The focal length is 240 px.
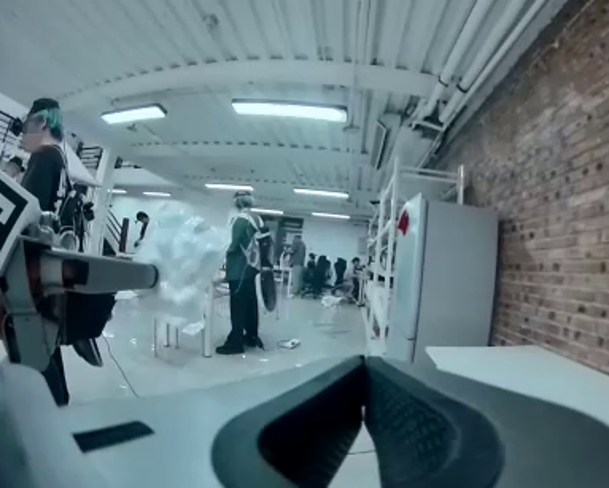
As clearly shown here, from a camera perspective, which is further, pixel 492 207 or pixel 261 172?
pixel 261 172

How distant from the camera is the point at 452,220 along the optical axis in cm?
120.9

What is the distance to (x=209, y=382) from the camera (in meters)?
1.877

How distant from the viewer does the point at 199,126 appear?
3810 mm

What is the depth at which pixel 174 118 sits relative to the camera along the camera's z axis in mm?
3586

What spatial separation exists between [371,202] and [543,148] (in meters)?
3.441

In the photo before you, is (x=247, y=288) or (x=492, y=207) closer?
(x=492, y=207)

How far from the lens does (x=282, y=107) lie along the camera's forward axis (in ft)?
7.589

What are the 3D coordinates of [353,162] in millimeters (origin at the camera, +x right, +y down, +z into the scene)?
(826, -1436, 4023)

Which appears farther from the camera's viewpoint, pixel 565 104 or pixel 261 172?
pixel 261 172

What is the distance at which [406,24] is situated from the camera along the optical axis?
1386 millimetres

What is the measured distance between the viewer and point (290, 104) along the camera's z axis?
227.4 cm

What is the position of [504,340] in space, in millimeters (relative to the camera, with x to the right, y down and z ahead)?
(1156, 604, 1042)

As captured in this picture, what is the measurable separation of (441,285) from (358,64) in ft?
7.065

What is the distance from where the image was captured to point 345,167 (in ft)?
14.293

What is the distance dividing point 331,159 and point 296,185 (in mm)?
963

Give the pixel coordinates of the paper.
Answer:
[183,251]

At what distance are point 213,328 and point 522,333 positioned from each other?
334.7 centimetres
